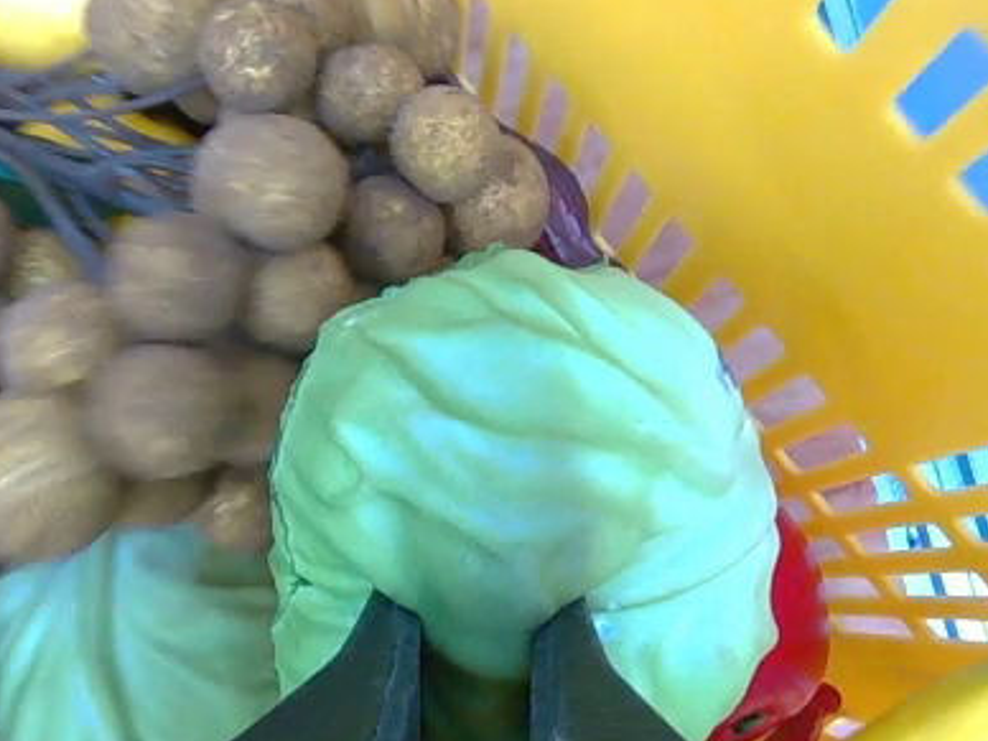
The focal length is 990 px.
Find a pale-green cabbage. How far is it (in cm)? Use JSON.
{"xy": [520, 436], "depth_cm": 12.4}
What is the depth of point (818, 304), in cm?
20.4
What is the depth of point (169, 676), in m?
0.229
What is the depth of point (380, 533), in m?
0.125
